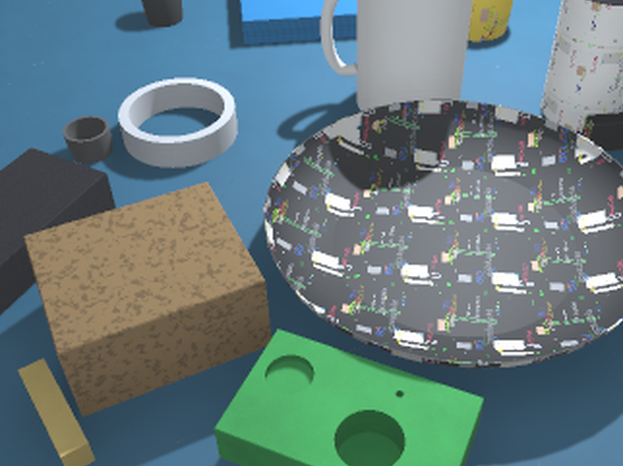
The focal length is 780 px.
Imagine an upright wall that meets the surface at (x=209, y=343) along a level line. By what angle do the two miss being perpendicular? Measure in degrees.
~90°

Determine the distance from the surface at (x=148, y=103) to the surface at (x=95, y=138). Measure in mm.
~68 mm

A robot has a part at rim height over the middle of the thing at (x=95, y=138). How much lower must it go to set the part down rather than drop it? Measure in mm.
~17 mm

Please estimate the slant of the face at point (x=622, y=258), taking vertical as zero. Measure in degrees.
~59°

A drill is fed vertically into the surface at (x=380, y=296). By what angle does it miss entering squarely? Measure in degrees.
~0°

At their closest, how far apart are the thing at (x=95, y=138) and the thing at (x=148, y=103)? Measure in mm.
~8 mm

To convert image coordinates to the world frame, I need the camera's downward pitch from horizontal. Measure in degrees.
~43°

